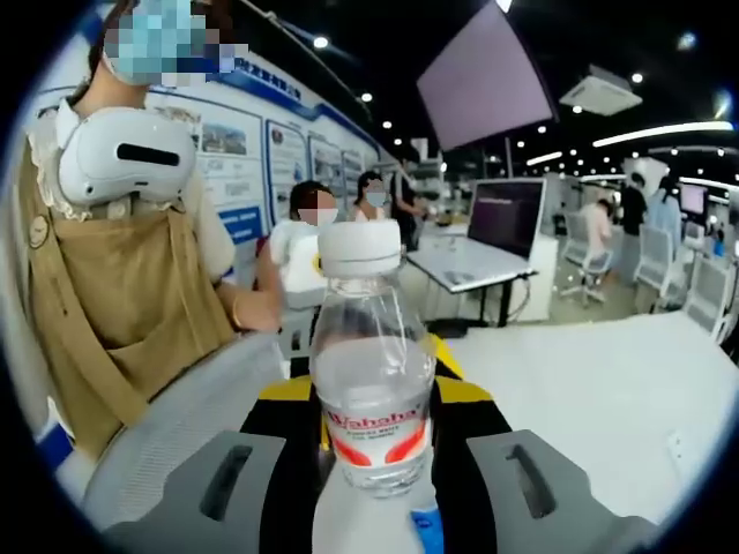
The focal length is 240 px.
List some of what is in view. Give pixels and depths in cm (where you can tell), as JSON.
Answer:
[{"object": "tan apron", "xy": [116, 289]}, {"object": "white table", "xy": [601, 392]}, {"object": "monitor", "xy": [508, 217], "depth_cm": 62.6}]

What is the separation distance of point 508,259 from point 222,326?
2.151ft

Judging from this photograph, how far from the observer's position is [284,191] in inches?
78.94

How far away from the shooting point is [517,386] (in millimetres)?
358

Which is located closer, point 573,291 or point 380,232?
point 380,232

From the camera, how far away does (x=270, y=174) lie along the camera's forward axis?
1.788 meters

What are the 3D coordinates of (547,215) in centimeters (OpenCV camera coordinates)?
(337.7, -111.8, 380.8)

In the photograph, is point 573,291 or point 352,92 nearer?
point 573,291

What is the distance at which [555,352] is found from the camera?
16.39 inches

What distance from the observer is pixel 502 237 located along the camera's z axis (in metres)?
0.648

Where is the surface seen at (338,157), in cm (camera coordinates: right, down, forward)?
(-48.2, -156.8, 305.5)

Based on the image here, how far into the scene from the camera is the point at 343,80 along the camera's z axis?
2331 millimetres

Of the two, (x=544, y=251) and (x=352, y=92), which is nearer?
(x=544, y=251)

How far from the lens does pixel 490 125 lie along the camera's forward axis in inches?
20.69

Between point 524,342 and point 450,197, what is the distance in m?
3.927

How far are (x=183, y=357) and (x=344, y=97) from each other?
11.600 ft

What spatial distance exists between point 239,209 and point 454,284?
61.06 inches

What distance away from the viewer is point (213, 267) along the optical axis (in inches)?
12.14
